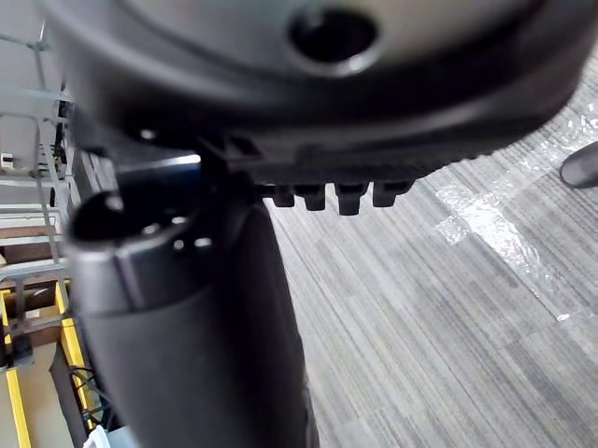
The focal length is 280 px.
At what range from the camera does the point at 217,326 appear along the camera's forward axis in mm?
53

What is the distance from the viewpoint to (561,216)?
502 mm

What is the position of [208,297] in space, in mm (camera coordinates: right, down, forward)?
(-18, 13, 51)

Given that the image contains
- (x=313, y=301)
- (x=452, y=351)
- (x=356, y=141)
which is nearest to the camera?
(x=356, y=141)

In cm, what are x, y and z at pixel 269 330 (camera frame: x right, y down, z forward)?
(-0.8, 2.3, 6.5)

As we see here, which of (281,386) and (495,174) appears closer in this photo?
(281,386)

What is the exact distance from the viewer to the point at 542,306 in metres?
0.545

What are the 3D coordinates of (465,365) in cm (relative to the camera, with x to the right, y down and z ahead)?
(37.7, 32.1, 66.1)

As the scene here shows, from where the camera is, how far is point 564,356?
53.5 cm

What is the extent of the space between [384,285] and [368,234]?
14.3cm

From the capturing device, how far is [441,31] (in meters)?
0.041

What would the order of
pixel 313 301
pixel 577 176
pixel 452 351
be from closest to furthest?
pixel 577 176 → pixel 452 351 → pixel 313 301

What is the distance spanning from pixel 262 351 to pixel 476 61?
0.067 m

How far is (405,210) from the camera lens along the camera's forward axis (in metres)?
0.686

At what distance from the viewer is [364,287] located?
31.58 inches

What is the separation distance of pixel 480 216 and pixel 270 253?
635 mm

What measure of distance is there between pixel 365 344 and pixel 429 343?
0.637 ft

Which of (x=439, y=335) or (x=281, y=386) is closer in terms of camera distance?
(x=281, y=386)

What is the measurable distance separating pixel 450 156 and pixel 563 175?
23.44 inches

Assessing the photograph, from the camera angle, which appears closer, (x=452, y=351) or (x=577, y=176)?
(x=577, y=176)

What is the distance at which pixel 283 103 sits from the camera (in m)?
0.048

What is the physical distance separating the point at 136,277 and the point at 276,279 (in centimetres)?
3.3

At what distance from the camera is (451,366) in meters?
0.683
